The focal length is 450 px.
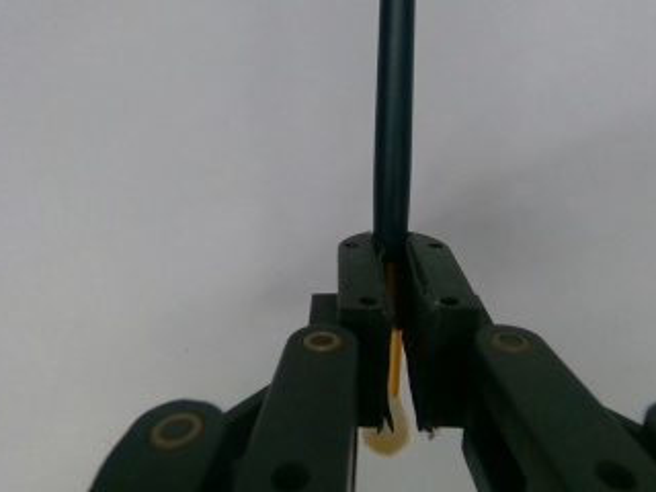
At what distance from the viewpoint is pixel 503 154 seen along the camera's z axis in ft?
0.496

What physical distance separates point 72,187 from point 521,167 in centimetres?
16.7

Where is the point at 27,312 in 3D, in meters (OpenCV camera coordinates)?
(-0.123, 0.027, 0.186)

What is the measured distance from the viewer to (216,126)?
16.2 cm

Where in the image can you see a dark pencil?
[394, 124]

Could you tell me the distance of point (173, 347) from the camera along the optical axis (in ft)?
0.593

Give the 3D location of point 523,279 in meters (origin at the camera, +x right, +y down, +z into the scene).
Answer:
(0.071, 0.012, 0.158)

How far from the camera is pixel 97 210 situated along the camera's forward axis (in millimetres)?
174

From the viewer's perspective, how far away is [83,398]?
0.625 ft

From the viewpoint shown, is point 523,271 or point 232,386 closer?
point 523,271

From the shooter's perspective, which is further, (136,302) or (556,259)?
(136,302)

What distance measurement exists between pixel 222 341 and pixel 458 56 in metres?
0.136

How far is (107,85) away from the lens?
165 mm

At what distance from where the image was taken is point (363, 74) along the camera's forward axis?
0.152m

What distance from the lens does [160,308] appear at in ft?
0.585

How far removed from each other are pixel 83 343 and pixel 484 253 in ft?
0.537

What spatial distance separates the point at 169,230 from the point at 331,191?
0.064 m
